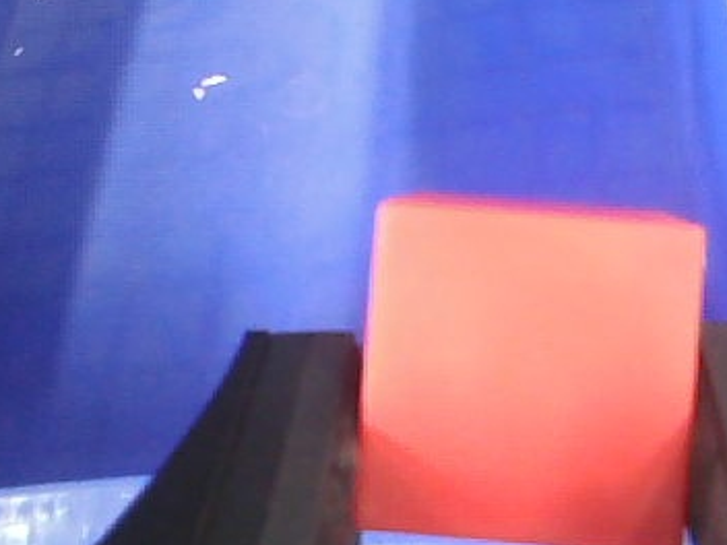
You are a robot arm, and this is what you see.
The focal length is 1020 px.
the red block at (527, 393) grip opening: 3.4 centimetres
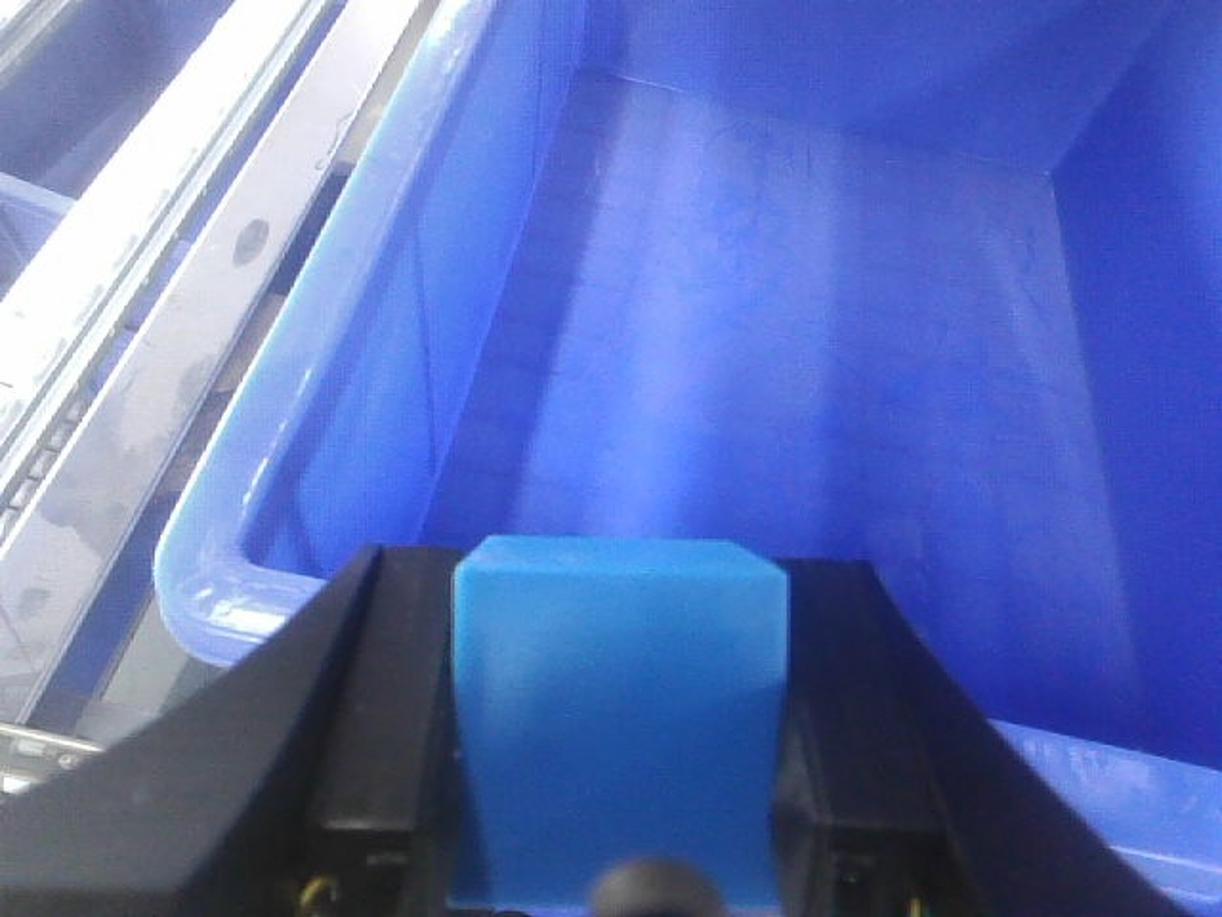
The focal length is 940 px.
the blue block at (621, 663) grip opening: 3.1 centimetres
